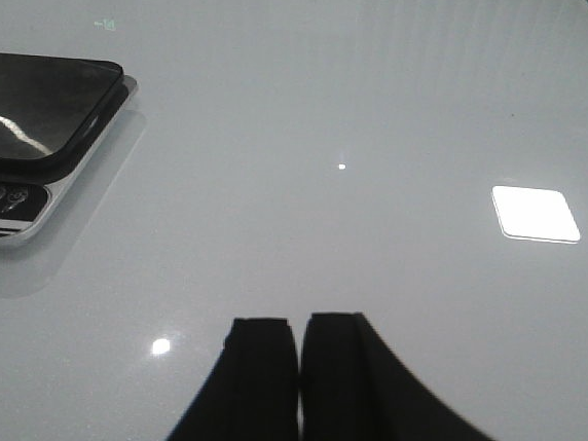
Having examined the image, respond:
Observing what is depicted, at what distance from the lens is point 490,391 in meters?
0.25

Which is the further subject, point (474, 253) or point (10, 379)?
point (474, 253)

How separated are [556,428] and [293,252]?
16.2 centimetres

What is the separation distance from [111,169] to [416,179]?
0.737 feet

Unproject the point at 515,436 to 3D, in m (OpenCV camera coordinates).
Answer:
(0.100, 0.098, 0.234)

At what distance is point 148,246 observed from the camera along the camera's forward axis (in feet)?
1.03

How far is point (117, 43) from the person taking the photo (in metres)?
0.53

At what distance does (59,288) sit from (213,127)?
18.7 cm

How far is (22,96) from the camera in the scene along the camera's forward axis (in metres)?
0.37

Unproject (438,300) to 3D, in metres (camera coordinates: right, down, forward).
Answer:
(0.082, 0.046, 0.290)

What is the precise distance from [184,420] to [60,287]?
0.24 m

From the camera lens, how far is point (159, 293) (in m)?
0.29

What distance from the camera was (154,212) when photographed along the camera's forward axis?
0.34 meters

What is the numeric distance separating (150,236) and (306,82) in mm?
240

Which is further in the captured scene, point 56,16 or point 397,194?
point 56,16

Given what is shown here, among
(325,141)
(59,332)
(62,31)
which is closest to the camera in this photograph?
(59,332)

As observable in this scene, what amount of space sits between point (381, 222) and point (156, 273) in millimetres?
148

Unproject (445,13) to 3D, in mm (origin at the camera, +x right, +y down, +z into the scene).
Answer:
(189, -257, 635)

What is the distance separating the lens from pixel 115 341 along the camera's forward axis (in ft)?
0.86

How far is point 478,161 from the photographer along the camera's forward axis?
395 millimetres

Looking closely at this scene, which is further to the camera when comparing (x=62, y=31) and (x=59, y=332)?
(x=62, y=31)

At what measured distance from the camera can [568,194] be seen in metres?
0.37

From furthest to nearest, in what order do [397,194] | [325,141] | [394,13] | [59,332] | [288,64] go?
[394,13] > [288,64] > [325,141] > [397,194] > [59,332]
